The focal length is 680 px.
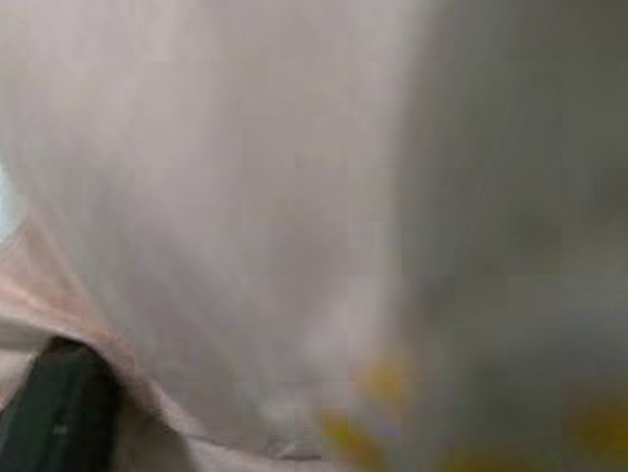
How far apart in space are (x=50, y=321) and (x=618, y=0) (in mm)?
78

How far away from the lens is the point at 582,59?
68 millimetres

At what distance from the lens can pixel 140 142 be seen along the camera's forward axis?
6.7 centimetres

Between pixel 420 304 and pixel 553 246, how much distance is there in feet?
0.05

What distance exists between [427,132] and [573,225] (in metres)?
0.02

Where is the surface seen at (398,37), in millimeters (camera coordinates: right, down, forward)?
(9, -22, 74)

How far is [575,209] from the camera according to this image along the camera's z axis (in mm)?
70

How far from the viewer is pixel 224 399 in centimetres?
8.9

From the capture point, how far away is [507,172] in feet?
0.24

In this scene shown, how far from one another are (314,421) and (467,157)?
3.8 cm

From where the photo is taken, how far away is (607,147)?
69 mm

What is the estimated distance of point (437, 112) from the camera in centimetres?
7.3

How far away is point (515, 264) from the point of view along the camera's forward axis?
7.3 cm

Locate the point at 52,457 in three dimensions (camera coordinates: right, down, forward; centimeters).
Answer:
(-3.1, 2.7, 7.6)

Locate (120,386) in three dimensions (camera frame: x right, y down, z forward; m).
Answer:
(-0.028, 0.022, 0.094)

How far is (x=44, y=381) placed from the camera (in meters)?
0.08
